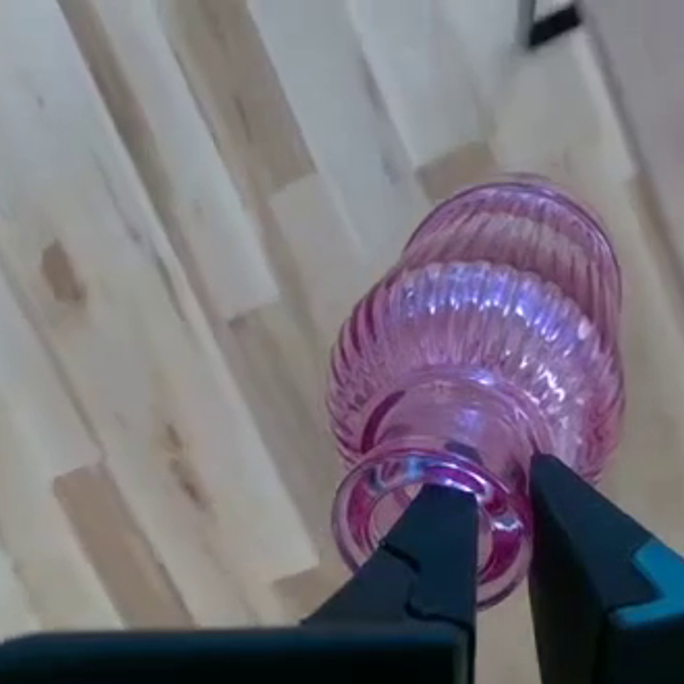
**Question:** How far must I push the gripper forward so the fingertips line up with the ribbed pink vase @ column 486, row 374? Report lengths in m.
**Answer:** 0.014 meters

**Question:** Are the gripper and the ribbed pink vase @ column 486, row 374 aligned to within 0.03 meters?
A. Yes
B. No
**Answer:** A. Yes

